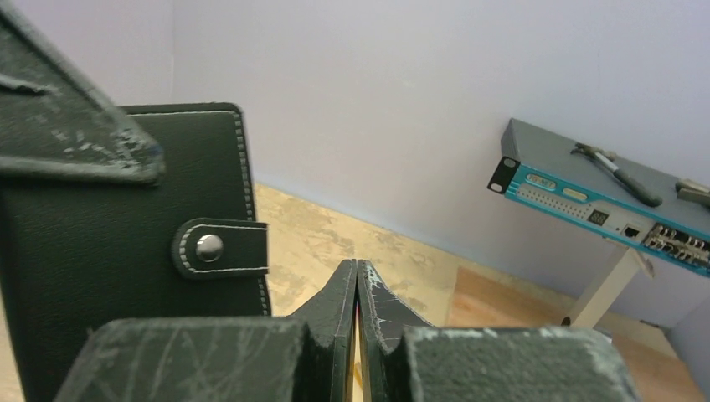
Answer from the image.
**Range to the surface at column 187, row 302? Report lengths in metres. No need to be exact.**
0.13

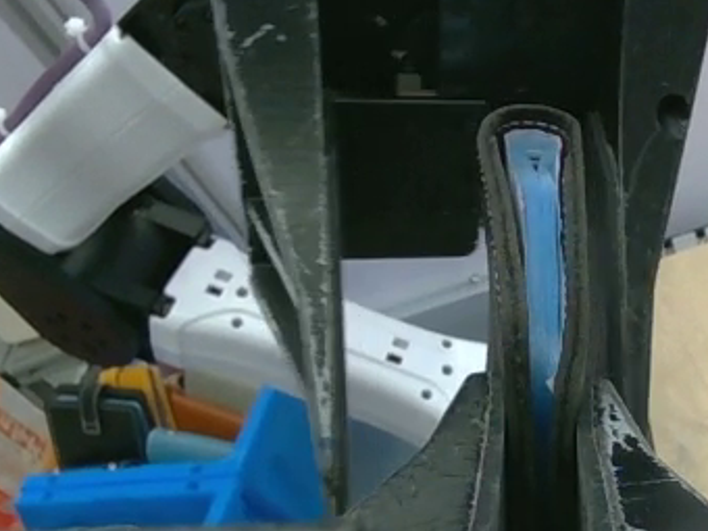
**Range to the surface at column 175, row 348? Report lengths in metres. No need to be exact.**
0.51

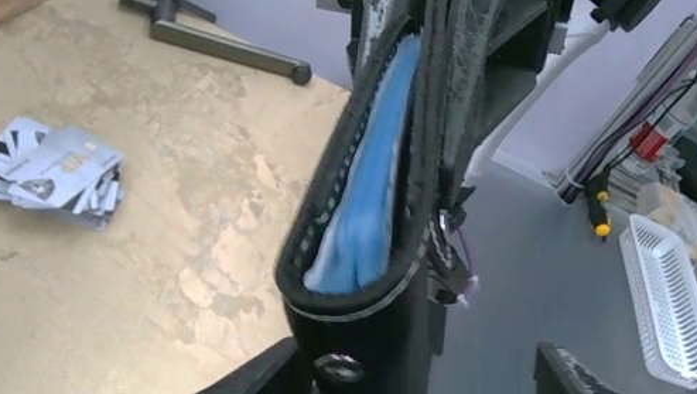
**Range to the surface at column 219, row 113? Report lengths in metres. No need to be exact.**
0.75

